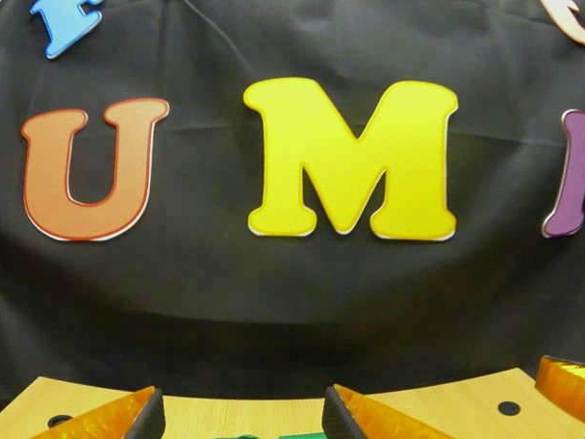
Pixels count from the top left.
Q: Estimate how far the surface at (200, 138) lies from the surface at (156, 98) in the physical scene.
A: 10.4 centimeters
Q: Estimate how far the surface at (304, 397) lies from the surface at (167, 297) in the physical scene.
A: 29.3 centimeters
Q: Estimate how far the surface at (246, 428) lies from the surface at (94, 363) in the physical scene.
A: 29.7 centimeters
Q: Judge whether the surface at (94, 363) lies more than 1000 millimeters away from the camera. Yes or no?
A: no
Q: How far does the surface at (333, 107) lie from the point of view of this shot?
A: 39.5 centimeters
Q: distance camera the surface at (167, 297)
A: 39.2 centimeters
